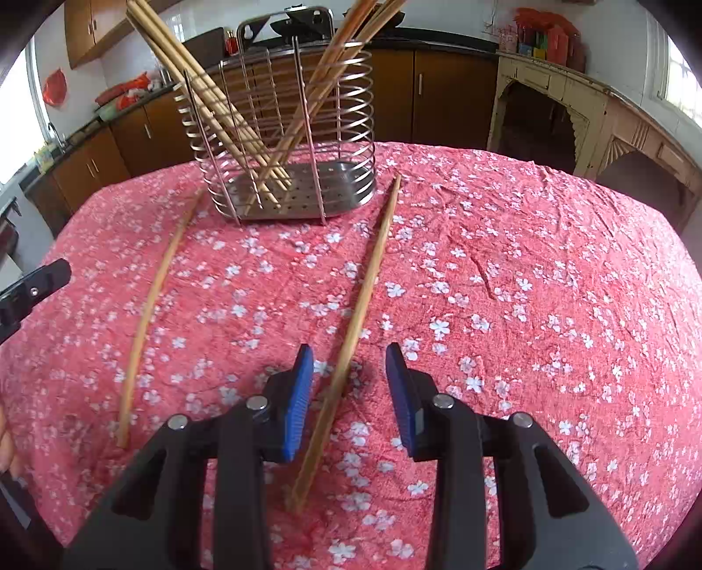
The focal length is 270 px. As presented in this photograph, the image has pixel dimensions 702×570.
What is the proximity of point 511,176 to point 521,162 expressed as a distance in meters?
0.07

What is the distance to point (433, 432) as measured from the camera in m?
0.07

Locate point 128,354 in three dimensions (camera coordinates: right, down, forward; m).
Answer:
(-0.155, 0.047, 0.137)

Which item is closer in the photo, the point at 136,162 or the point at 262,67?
the point at 262,67

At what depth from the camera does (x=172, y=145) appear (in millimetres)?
1189

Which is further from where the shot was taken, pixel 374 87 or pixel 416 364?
pixel 374 87

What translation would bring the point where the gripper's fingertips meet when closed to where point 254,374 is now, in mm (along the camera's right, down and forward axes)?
(-52, 10, 2)

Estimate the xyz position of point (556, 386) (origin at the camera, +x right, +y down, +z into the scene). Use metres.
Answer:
(0.118, 0.057, 0.112)

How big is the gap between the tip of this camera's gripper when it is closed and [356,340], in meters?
0.01

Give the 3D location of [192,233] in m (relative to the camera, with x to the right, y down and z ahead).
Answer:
(-0.141, -0.048, 0.210)

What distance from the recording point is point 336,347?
0.14m

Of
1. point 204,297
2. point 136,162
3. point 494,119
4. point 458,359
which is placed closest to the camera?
point 458,359

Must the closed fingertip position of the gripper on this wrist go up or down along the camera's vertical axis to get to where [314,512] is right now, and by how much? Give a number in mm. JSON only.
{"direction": "down", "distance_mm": 64}

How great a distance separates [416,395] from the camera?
0.266 feet

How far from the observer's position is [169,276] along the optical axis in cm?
17.9

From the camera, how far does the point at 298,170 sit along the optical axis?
0.23 metres

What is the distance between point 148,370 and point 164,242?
13.0 cm

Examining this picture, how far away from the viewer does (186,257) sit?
0.19 m

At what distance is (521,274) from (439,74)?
122.5 centimetres

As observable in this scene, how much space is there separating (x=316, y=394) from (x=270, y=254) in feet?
0.34

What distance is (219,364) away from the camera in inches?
5.29

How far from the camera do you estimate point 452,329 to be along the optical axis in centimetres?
14.1

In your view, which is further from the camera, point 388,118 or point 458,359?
point 388,118

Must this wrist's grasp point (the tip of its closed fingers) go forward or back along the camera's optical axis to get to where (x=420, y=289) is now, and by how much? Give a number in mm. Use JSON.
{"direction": "forward", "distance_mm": 30}

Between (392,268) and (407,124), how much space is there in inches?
49.34

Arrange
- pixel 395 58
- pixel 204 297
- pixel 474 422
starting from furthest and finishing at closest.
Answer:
1. pixel 395 58
2. pixel 204 297
3. pixel 474 422

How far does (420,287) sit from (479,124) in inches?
53.16
